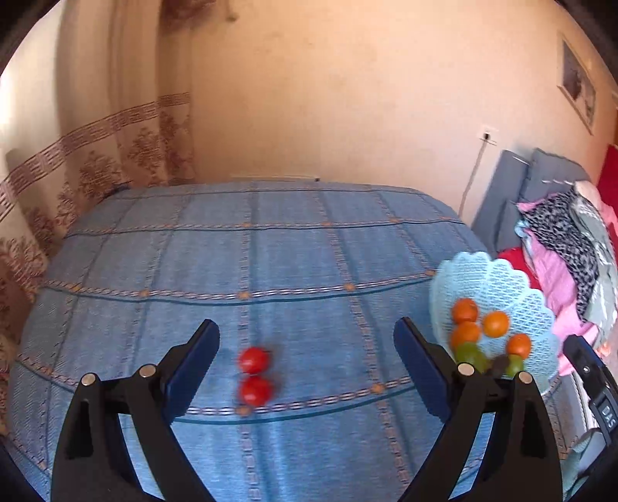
- Which is at less depth: the surface at 401,205 or the surface at 339,304?
- the surface at 339,304
- What is the depth value of the surface at 280,248? A rough figure will do. Write numbers in words.
- thirty-three centimetres
- Need depth of the surface at 314,388 from the camera. A rough figure will do. Write numbers in words.
- twenty centimetres
- Check which of the surface at 149,236 and the surface at 423,197 is farther from the camera.
- the surface at 423,197
- What is the distance between the camera and the surface at 325,127? A rough figure will do. Write numbers in words.
- ninety-three centimetres
